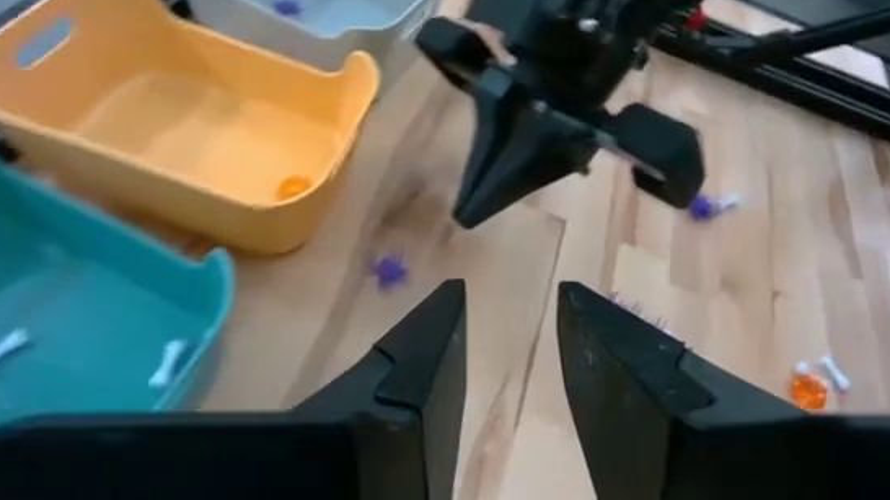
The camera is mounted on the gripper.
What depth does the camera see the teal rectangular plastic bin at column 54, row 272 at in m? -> 0.300m
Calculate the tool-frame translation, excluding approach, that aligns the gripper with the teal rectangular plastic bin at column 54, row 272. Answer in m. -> left: 0.247m, down: 0.080m
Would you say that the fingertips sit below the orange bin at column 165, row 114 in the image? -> yes
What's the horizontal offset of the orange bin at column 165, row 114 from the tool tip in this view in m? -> left: 0.228m
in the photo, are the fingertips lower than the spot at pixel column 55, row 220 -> yes
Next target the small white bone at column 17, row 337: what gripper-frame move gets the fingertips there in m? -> left: 0.245m, down: 0.100m, forward: 0.137m
